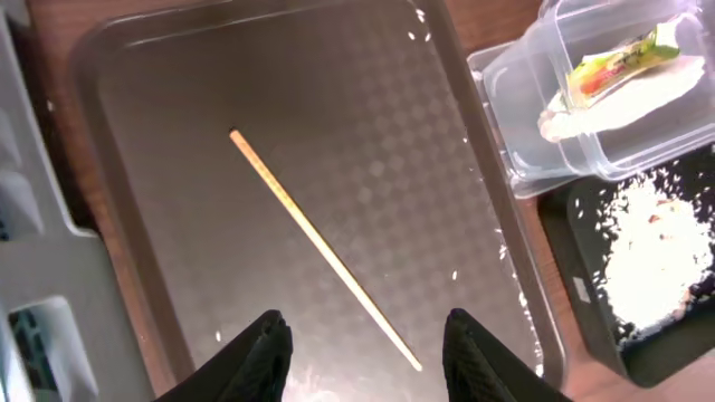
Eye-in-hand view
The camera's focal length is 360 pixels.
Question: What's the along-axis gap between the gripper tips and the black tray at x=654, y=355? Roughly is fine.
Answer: 6 in

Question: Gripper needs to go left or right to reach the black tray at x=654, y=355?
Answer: Right

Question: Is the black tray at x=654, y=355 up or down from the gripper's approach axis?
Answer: Down

